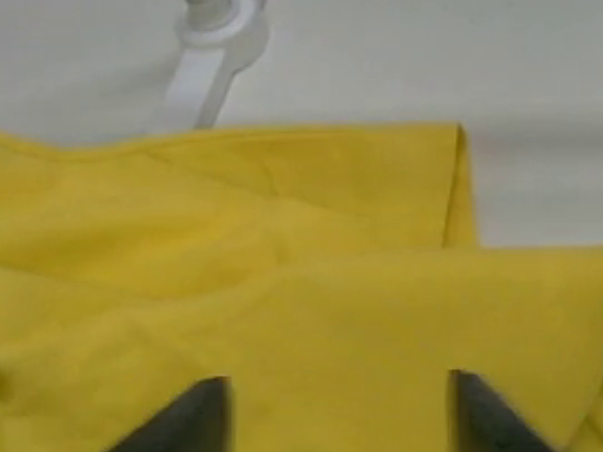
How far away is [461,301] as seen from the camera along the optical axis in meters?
0.388

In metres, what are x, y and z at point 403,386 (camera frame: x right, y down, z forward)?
(0.047, 0.073, 0.394)

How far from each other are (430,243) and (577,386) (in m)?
0.118

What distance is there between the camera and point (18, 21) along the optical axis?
27.72 inches

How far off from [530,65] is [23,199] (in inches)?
11.68

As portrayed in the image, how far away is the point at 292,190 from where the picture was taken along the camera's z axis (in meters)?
0.486

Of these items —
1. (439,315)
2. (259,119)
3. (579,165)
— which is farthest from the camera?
(259,119)

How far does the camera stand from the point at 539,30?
0.526 metres

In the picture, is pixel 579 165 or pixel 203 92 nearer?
pixel 579 165

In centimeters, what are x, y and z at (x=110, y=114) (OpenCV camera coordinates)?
(-12.6, -7.3, 60.2)

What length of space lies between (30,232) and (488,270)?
0.241 meters

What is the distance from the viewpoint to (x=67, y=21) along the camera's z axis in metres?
0.683

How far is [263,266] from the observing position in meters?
0.454

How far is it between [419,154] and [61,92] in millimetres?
281

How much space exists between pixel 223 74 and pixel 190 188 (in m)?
0.107

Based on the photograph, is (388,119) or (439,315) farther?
(388,119)

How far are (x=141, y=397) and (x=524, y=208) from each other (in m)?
0.216

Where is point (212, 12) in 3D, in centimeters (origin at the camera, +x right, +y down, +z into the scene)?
(-5.5, -13.4, 56.8)

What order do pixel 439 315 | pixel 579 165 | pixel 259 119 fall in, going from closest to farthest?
pixel 439 315 → pixel 579 165 → pixel 259 119

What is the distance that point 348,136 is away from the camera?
0.504 meters

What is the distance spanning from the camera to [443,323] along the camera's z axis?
391 millimetres

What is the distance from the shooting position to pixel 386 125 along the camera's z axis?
0.505 meters

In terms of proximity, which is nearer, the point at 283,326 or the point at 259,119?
the point at 283,326
